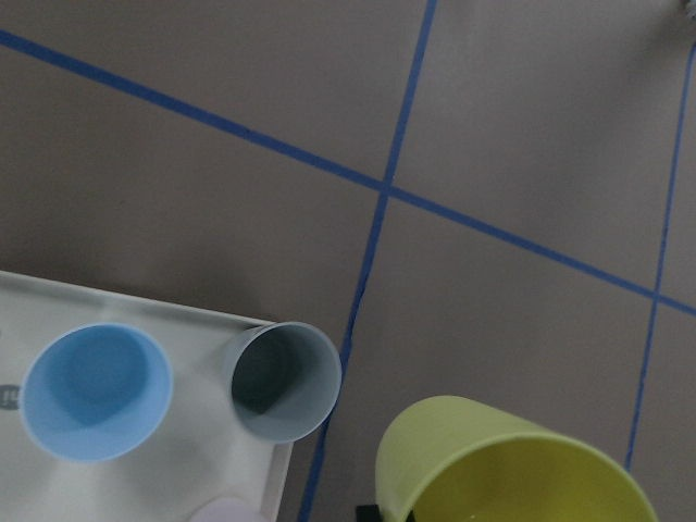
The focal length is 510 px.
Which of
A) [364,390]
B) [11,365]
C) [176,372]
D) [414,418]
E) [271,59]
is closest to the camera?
[414,418]

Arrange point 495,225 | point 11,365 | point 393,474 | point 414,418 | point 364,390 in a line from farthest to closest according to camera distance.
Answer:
point 495,225 → point 364,390 → point 11,365 → point 414,418 → point 393,474

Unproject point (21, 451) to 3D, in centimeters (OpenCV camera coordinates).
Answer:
(-21.7, 12.5, 33.3)

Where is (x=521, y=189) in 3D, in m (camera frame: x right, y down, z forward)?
(0.183, -0.078, 0.534)

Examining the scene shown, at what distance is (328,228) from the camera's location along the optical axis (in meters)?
0.438

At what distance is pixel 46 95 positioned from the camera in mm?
348

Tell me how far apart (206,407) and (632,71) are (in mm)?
618

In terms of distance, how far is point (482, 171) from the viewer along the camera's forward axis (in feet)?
1.682

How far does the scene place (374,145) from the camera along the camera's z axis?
1.507ft

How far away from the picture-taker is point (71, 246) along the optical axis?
13.87 inches

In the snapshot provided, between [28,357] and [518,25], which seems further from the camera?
[518,25]

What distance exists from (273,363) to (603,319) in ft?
1.297

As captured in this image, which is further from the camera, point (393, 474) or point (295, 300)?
point (295, 300)

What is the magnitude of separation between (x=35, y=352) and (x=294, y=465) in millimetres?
212

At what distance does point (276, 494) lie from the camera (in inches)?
15.68

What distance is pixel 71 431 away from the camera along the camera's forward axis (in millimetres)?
302

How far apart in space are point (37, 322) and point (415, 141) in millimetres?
344

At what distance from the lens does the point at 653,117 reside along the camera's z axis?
632 millimetres

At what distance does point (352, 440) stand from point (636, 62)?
566 millimetres

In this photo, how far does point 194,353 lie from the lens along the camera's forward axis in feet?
1.259

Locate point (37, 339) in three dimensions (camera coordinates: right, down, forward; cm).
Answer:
(-20.9, 5.1, 33.9)

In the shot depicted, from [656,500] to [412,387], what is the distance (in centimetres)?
39.0

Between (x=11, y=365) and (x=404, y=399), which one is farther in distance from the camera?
(x=404, y=399)
